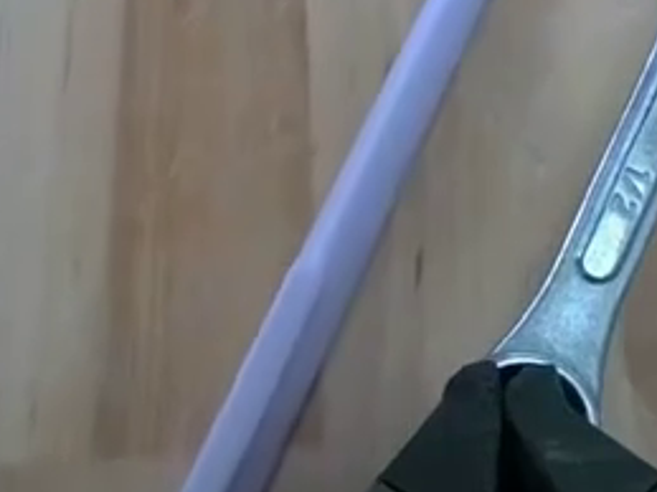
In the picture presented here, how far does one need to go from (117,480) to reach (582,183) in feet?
0.211

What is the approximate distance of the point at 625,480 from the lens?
0.233ft

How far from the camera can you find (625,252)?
98 millimetres

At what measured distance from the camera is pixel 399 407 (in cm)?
9.1

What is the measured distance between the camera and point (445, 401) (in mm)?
94

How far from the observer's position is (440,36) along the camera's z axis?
0.106 m

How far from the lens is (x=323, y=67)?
0.107 metres

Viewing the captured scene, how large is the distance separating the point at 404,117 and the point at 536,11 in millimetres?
24

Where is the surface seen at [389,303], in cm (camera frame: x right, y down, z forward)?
(0.7, 0.7, 9.6)

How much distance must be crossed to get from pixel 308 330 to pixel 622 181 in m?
0.044

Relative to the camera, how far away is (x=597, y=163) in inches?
3.99

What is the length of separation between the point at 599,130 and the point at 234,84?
0.047m

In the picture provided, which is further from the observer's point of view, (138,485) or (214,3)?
(214,3)

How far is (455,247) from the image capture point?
98mm

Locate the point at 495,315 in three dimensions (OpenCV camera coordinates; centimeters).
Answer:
(2.0, 0.8, 9.6)
